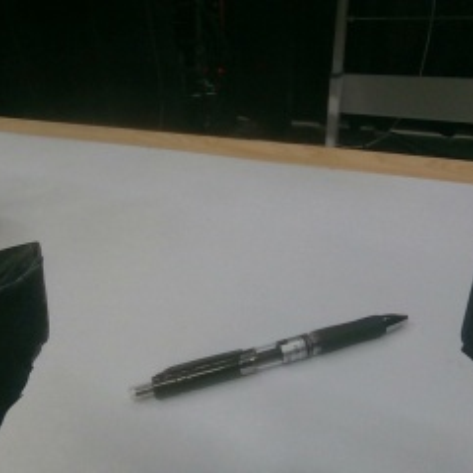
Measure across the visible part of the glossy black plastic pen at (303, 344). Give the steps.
Real size ≈ 14.7 cm
Opposite edges: (132, 391), (406, 317)
Size in pixels = √((406 − 132)² + (391 − 317)²) = 284 px
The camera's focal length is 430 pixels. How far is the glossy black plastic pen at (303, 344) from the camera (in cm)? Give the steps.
Depth = focal length × real size ÷ size in pixels = 430 × 14.7 ÷ 284 = 22.3 cm
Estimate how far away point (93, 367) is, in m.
0.23
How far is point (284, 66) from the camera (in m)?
1.79
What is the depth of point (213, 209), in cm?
35.2
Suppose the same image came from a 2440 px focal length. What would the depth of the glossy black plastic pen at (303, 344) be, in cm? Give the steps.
Depth = focal length × real size ÷ size in pixels = 2440 × 14.7 ÷ 284 = 126.3 cm
